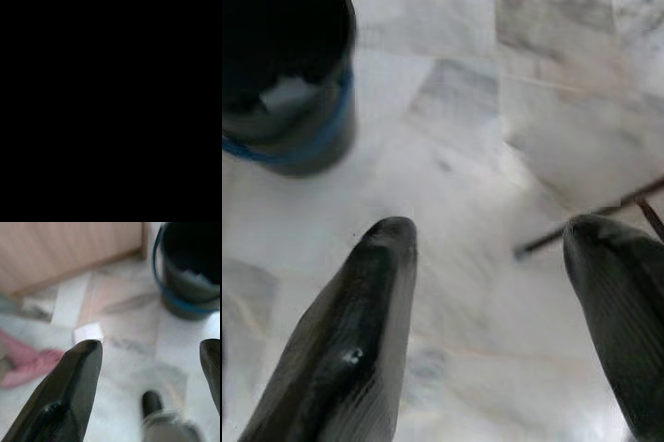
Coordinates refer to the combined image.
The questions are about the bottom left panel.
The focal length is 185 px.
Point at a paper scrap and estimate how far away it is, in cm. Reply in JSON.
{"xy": [88, 333], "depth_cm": 69.5}
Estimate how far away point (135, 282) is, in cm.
80.4
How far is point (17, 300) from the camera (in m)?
0.76
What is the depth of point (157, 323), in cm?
72.1
